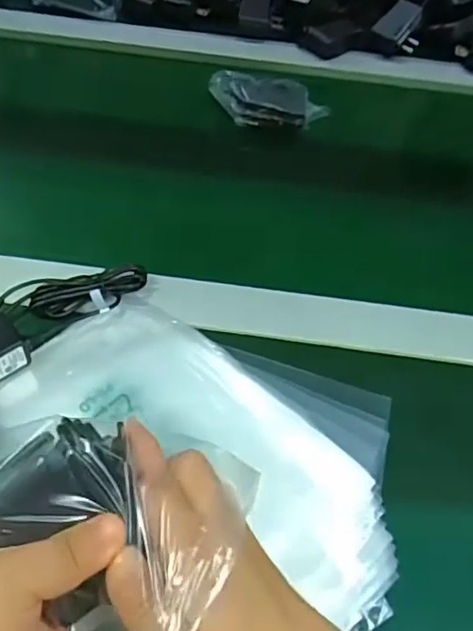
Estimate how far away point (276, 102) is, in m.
0.643
